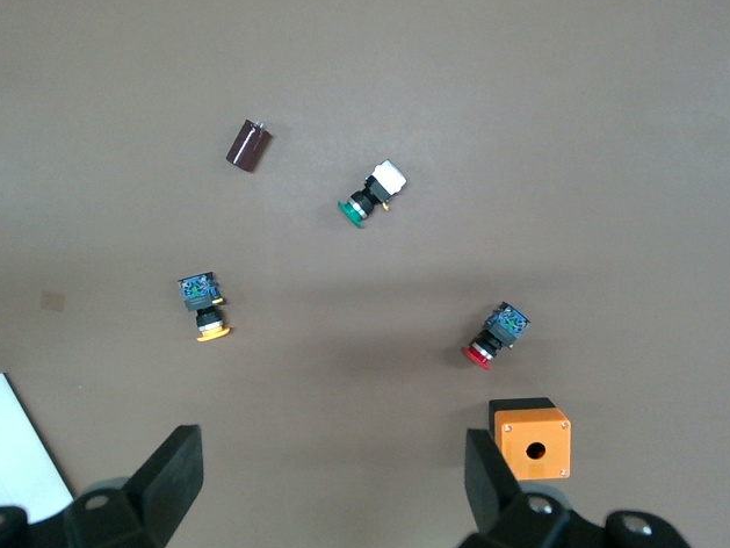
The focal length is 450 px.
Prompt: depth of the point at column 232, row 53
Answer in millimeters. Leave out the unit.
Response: 508

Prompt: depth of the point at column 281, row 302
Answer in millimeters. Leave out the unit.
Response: 551

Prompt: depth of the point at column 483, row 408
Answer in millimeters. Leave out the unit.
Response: 561

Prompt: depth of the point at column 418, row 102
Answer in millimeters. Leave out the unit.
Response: 509

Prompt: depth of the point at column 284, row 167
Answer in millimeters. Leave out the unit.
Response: 526

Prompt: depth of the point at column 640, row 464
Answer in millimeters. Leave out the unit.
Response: 564

